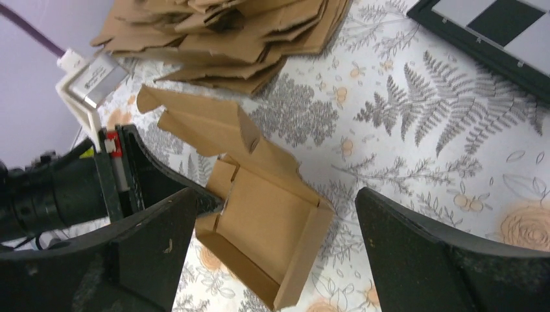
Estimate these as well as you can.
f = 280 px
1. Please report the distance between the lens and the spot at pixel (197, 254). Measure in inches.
13.2 in
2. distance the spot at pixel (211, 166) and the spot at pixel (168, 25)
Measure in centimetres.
23.6 cm
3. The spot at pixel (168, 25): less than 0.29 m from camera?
No
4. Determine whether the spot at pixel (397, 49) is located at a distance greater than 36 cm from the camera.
No
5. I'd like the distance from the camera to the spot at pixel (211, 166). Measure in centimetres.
36.3 cm
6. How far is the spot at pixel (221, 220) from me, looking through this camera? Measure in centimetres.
30.6 cm
